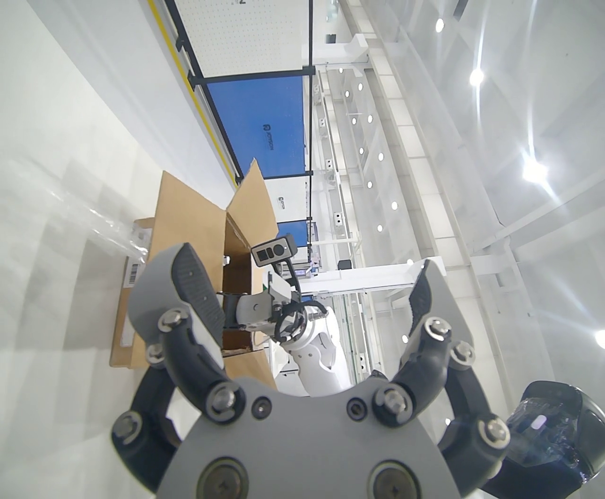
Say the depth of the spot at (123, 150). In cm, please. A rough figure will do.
Its depth is about 36 cm.

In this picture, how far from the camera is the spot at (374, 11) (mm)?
About 5916 mm from the camera.

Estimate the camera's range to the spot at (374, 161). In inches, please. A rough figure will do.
It's roughly 266 in from the lens.

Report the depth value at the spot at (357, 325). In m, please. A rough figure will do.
Its depth is about 6.67 m.

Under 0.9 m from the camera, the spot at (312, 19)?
No.

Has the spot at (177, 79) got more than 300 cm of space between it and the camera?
No.

